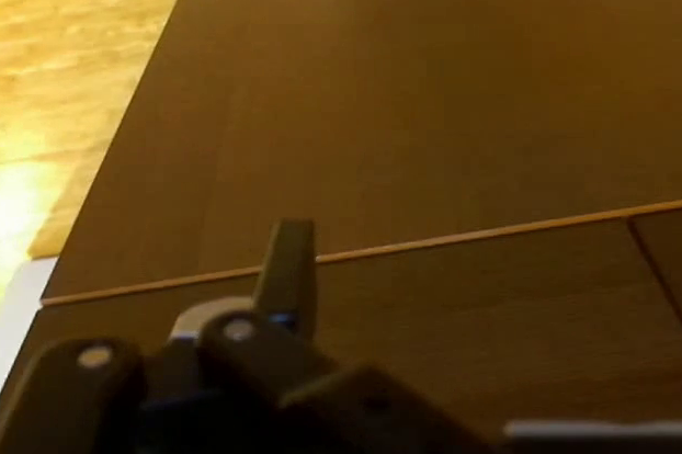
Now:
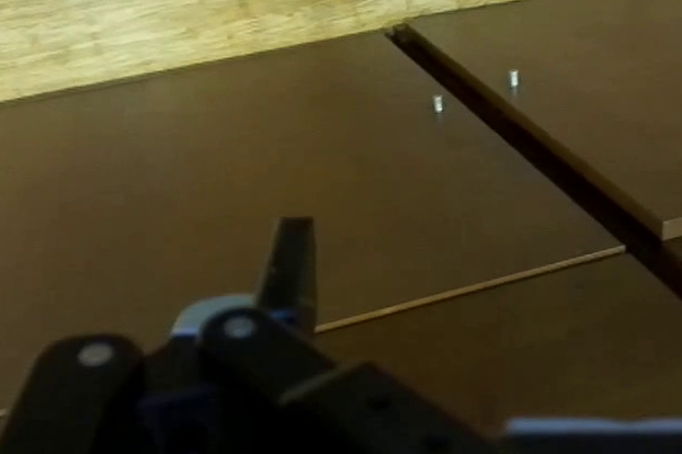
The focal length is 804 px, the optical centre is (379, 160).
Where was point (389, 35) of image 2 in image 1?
out of view
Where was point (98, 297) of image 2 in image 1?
[509, 127]
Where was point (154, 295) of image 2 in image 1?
[577, 129]
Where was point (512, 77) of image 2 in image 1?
out of view
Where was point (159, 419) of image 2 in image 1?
on the gripper
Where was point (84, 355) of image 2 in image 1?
on the gripper
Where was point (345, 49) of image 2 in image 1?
out of view
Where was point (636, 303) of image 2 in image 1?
out of view
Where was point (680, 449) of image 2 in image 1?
on the gripper
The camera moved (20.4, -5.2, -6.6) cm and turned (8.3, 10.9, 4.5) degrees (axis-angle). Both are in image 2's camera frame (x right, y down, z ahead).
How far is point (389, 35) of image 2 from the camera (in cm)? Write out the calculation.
Match in image 1: out of view, so can't triangulate
Depth ≈ 123.6 cm
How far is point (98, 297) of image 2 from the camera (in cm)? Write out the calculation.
Match in image 1: (509, 127)
Lens distortion: small
With the camera's turn undone = (509, 127) rotated by (-8.3, -10.9, -4.5) degrees = (357, 240)
Disparity in x = 357 - 98 = 259 px
Pixels from centre = 357 - 379 = -22 px
Depth = (focal length · move right - pixels from centre · move ahead) / disparity = (804 · 20.4 - (-22) · (-6.6)) / 259 = (16401.6 - 145.2) / 259 = 16256.4 / 259 = 62.8 cm
